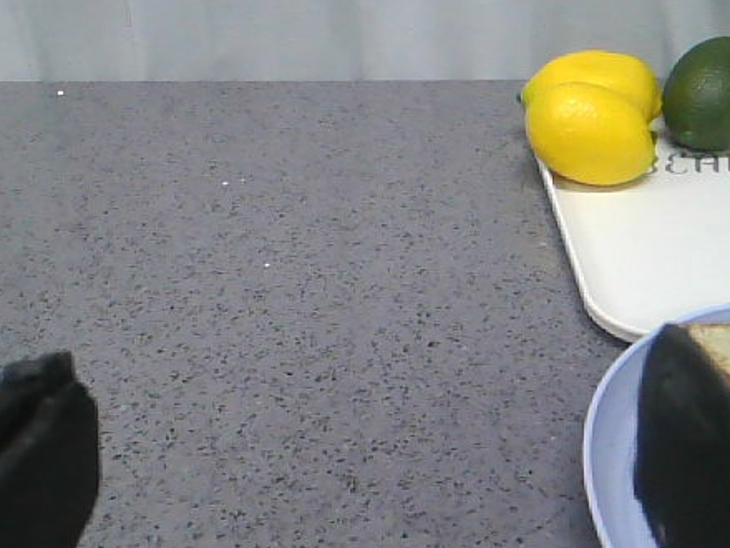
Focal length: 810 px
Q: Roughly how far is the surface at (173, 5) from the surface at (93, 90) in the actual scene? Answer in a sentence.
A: Measured in 3D, the distance from the surface at (173, 5) to the surface at (93, 90) is 99 mm.
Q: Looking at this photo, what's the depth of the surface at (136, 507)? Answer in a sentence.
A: The camera sees the surface at (136, 507) at a depth of 315 mm.
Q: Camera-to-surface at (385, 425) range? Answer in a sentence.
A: Measured from the camera, the surface at (385, 425) is 344 mm away.
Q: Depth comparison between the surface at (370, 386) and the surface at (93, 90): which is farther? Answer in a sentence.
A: Looking at the surface at (370, 386) and the surface at (93, 90), the one further back is the surface at (93, 90).
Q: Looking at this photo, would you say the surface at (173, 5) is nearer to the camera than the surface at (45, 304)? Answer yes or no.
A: no
